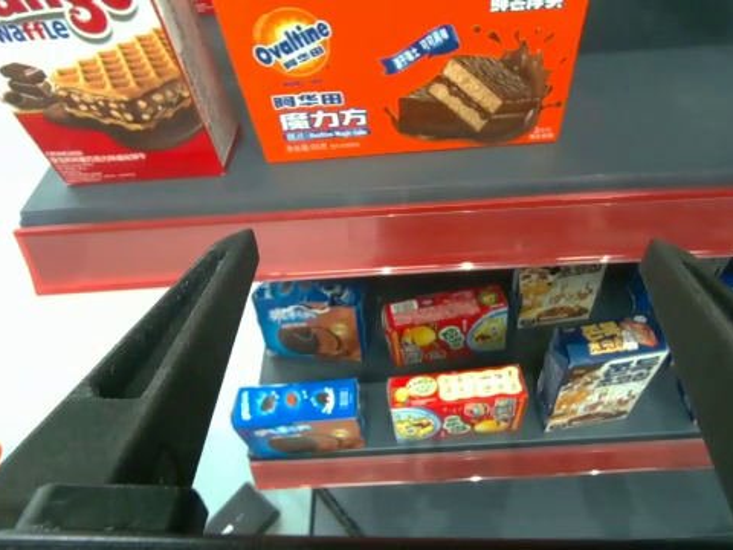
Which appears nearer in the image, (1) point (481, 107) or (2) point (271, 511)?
(1) point (481, 107)

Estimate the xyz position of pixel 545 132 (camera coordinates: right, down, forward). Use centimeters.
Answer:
(9.5, -7.6, 25.7)

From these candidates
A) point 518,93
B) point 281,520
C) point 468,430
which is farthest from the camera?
point 281,520

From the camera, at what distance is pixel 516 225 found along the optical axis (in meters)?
0.250

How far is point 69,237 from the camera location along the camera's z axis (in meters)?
0.263

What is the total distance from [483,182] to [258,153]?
123mm

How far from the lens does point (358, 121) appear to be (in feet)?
0.833

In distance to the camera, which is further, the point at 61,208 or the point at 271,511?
the point at 271,511

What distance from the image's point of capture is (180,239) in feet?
0.854

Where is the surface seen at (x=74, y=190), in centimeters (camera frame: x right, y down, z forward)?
(-15.3, -4.4, 27.5)

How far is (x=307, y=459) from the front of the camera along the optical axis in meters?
0.556

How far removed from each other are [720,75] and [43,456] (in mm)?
378

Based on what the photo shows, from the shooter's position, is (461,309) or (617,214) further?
(461,309)

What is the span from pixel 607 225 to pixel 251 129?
0.204 meters

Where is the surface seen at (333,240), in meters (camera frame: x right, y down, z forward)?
(-0.016, -0.018, 0.259)

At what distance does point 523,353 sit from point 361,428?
0.218m

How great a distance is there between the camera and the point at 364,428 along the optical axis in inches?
21.20

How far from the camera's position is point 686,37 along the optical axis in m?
0.322

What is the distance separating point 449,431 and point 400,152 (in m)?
0.363

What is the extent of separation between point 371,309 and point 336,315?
69 millimetres

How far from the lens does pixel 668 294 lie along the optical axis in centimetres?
10.9

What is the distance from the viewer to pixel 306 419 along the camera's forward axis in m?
0.511

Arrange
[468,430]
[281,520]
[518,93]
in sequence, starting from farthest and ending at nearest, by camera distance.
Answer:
1. [281,520]
2. [468,430]
3. [518,93]
